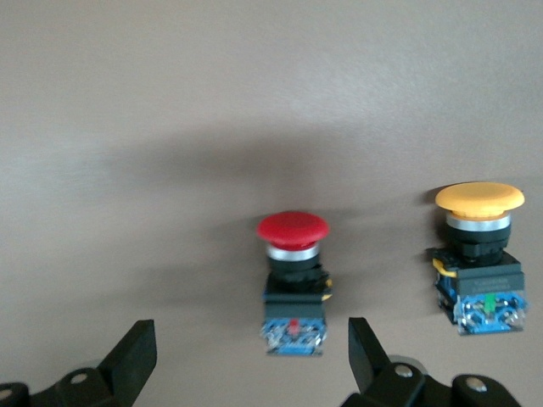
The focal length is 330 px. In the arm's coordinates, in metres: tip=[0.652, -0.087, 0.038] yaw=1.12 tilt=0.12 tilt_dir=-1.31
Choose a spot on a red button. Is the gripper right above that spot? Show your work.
Red button: pixel (293, 280)
Going straight down, the gripper lands at: (261, 286)
Error right in the picture ≈ 0.021 m
Error up in the picture ≈ 0.016 m
Picture right, in the arm's axes = (cos(yaw), sin(yaw)) = (cos(1.12), sin(1.12)) = (0.436, 0.900)
Picture up, in the arm's axes = (-sin(yaw), cos(yaw)) = (-0.900, 0.436)
Move = error right × picture right + error up × picture up = 0.021 × (0.436, 0.900) + 0.016 × (-0.900, 0.436) = (-0.005, 0.026) m
New position = tip + move = (0.652, -0.087) + (-0.005, 0.026) = (0.647, -0.061) m
Length of the move = √((-0.005)² + 0.026²) = 0.026 m
Lined up (within 0.02 m)? 0.026 ≥ 0.02, so no
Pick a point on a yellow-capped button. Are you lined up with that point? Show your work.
Yellow-capped button: pixel (479, 254)
Going straight down, the gripper lands at: (261, 286)
Error right in the picture ≈ 0.114 m
Error up in the picture ≈ 0.033 m
Picture right, in the arm's axes = (cos(yaw), sin(yaw)) = (cos(1.12), sin(1.12)) = (0.436, 0.900)
Picture up, in the arm's axes = (-sin(yaw), cos(yaw)) = (-0.900, 0.436)
Move = error right × picture right + error up × picture up = 0.114 × (0.436, 0.900) + 0.033 × (-0.900, 0.436) = (0.020, 0.117) m
New position = tip + move = (0.652, -0.087) + (0.020, 0.117) = (0.672, 0.030) m
Length of the move = √(0.020² + 0.117²) = 0.119 m
Lined up (within 0.02 m)? 0.119 ≥ 0.02, so no
